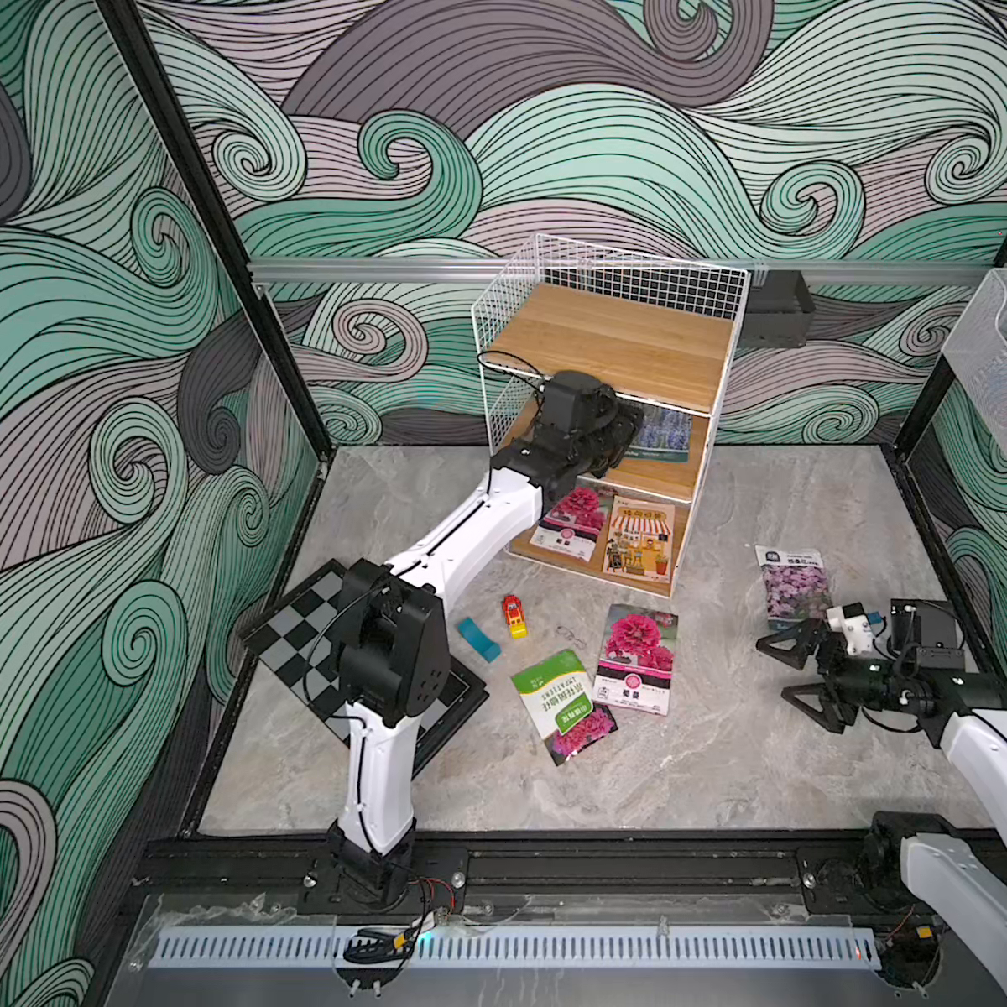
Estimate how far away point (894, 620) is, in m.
0.681
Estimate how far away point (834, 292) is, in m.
1.024
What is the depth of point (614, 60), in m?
0.769
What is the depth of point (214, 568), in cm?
92.1
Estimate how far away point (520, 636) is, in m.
0.969
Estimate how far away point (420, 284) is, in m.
1.021
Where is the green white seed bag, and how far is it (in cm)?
(557, 692), 90.5 cm
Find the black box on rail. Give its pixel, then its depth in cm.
(781, 310), 97.3 cm
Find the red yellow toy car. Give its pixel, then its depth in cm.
(513, 607), 97.7 cm
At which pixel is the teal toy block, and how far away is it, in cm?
(466, 626), 96.8 cm
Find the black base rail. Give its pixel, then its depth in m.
(190, 874), 0.760 m
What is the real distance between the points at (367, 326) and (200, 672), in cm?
61.5
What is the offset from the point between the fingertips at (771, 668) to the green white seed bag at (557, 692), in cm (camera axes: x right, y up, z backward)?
-28.7, -6.4, -10.1
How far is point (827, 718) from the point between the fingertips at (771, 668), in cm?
9.0
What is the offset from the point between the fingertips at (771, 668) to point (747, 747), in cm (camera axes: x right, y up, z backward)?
-1.7, -12.7, -5.6
